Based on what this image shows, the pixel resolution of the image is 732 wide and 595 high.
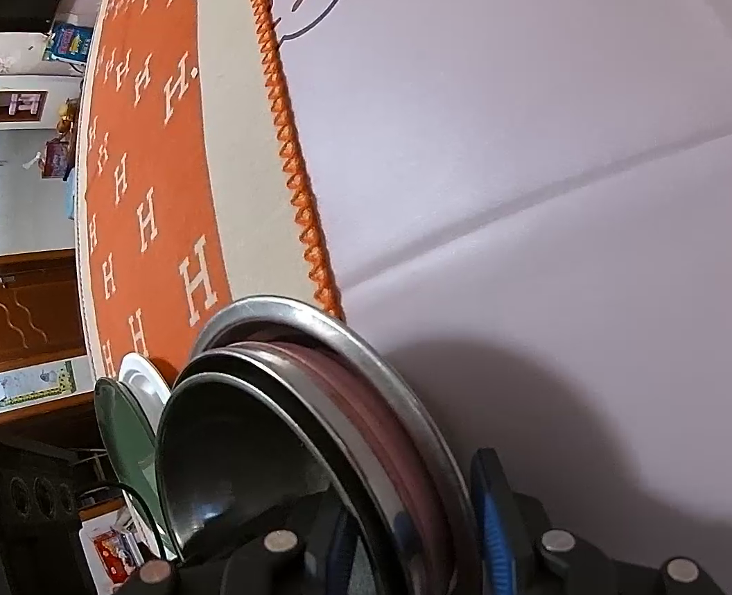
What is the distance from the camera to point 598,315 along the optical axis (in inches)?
4.39

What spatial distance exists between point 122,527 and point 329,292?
303.4 centimetres

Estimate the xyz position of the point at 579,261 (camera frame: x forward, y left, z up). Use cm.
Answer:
(11.5, -6.3, 1.2)

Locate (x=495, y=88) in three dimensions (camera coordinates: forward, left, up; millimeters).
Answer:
(128, -42, 73)

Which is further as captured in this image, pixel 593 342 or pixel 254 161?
pixel 254 161

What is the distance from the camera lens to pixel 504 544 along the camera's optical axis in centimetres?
7.1

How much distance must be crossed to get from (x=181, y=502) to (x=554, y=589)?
0.482 ft

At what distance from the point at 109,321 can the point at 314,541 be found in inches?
18.38

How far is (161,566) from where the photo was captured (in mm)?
65

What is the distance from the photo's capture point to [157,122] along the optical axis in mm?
319

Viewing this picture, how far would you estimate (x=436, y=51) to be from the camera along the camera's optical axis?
14.2cm

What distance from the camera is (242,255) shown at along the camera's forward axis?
0.746 feet

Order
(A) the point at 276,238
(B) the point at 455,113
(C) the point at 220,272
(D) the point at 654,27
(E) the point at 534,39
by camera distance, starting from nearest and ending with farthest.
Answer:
(D) the point at 654,27
(E) the point at 534,39
(B) the point at 455,113
(A) the point at 276,238
(C) the point at 220,272

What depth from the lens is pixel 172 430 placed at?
0.146m

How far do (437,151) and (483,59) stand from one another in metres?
0.039

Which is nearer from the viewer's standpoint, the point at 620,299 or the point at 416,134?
the point at 620,299

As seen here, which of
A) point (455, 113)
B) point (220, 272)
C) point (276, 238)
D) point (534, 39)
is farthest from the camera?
point (220, 272)

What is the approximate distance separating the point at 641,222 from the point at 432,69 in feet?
0.308

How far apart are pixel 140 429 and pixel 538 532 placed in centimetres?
33.1

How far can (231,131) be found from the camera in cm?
23.3

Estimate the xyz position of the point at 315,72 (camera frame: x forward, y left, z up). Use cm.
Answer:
(18.5, 2.7, 10.9)

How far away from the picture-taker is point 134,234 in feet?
1.168

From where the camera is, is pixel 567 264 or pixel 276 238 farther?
pixel 276 238
